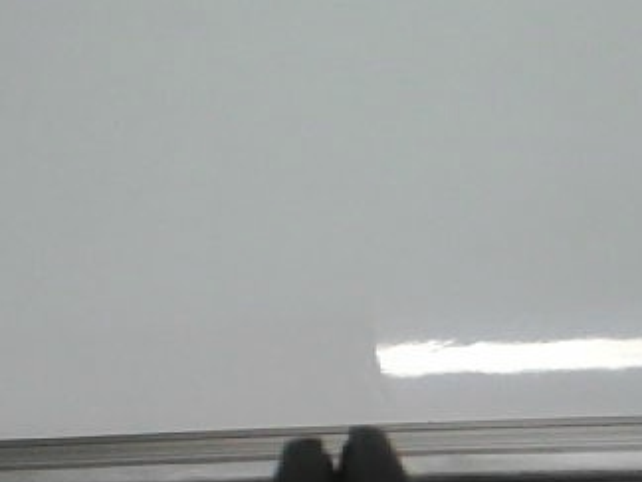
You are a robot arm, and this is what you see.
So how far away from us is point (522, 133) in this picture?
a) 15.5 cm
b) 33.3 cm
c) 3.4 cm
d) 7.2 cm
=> b
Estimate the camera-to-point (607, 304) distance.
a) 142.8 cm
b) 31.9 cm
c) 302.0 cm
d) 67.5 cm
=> b
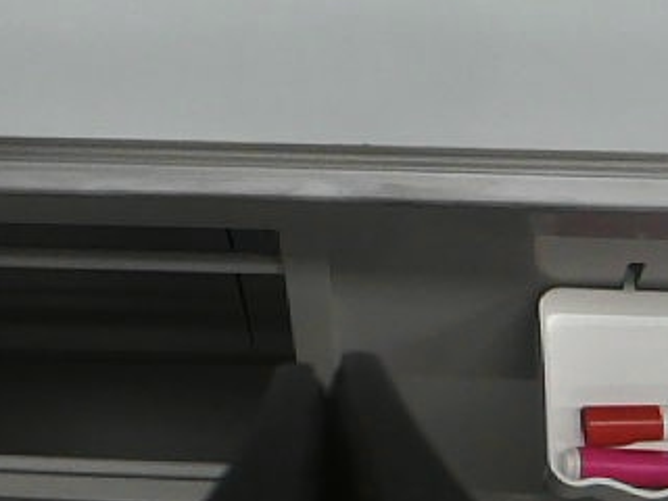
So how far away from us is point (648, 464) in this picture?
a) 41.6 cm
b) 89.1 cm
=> a
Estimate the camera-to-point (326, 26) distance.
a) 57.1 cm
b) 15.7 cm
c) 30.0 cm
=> c
